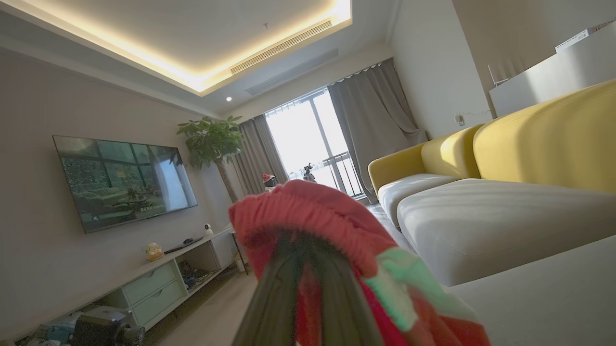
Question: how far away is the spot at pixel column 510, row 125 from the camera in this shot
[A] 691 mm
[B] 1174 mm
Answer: B

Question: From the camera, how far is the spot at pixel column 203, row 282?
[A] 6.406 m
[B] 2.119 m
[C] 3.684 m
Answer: B

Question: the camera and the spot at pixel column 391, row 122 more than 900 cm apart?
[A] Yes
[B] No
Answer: B

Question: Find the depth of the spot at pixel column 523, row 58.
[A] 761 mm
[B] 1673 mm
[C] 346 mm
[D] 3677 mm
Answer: B

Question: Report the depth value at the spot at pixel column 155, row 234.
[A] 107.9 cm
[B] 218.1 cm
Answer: B

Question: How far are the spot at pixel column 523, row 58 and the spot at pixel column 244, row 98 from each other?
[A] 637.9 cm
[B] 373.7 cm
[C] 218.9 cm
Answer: B

